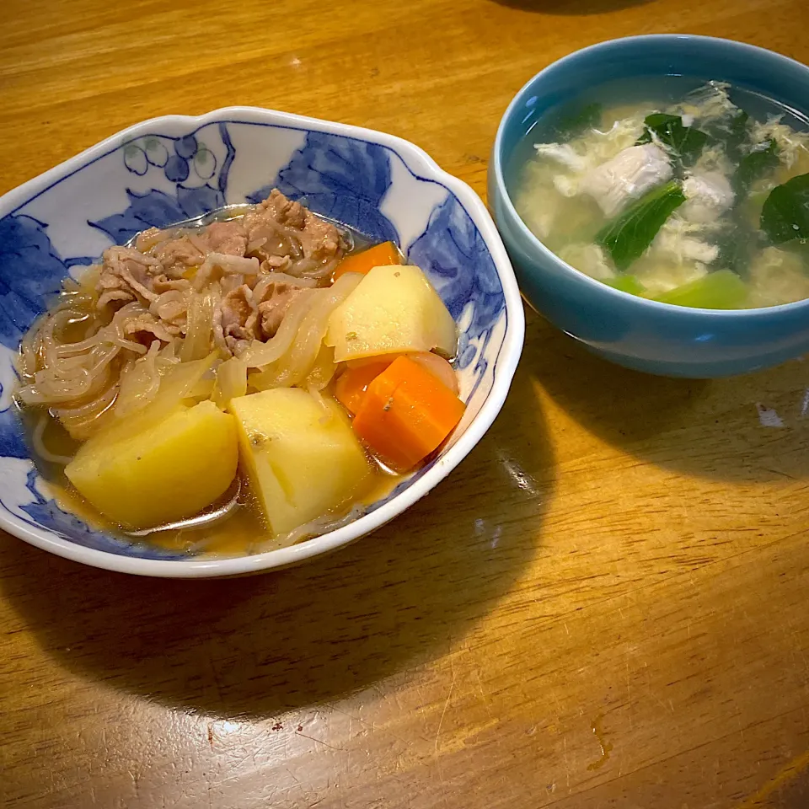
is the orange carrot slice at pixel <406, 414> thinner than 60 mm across Yes.
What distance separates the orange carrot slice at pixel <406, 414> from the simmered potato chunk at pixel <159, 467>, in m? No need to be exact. 0.07 m.
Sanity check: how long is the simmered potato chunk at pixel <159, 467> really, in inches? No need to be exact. 2 in.
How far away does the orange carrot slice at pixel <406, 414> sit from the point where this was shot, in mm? 300 mm.
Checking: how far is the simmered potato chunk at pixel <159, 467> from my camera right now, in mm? 290 mm.
